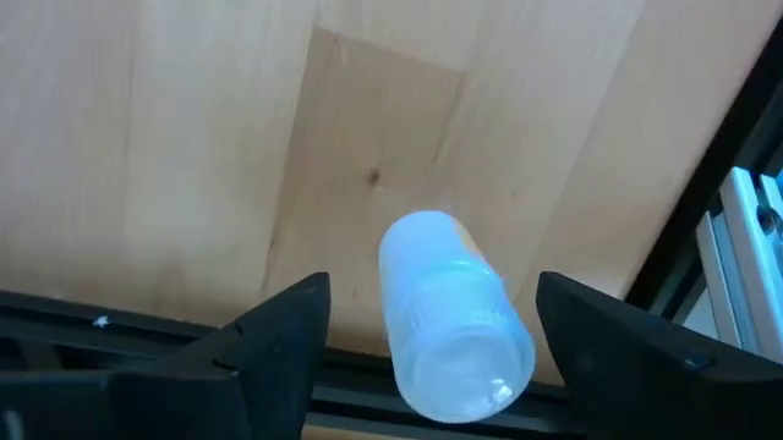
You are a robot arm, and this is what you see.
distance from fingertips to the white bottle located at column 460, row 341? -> approx. 24mm
